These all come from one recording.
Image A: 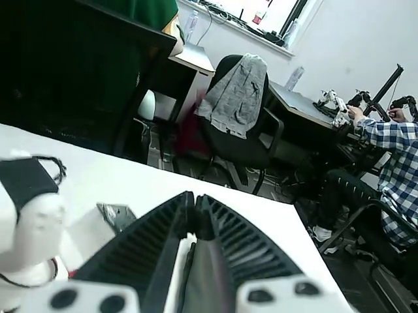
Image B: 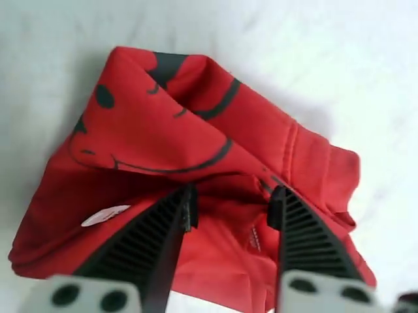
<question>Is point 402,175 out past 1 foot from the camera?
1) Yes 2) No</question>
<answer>2</answer>
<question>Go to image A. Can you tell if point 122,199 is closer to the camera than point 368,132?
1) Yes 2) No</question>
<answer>1</answer>
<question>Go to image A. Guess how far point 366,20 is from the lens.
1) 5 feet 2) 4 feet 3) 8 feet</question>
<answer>3</answer>
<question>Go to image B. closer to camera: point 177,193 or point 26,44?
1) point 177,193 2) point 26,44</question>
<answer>1</answer>
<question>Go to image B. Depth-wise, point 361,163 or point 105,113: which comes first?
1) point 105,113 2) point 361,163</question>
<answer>1</answer>
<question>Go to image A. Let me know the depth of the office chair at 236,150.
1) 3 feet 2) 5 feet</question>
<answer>2</answer>
